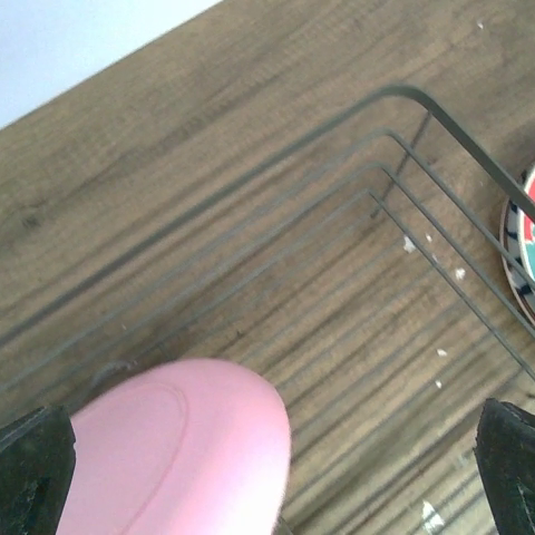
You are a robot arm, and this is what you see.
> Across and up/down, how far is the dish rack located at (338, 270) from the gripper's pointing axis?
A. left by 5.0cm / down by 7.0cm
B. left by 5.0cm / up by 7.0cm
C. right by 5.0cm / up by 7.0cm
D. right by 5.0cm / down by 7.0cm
D. right by 5.0cm / down by 7.0cm
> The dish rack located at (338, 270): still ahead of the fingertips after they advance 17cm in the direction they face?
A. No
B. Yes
B. Yes
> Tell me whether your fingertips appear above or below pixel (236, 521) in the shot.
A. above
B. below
A. above
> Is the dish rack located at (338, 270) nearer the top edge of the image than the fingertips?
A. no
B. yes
B. yes
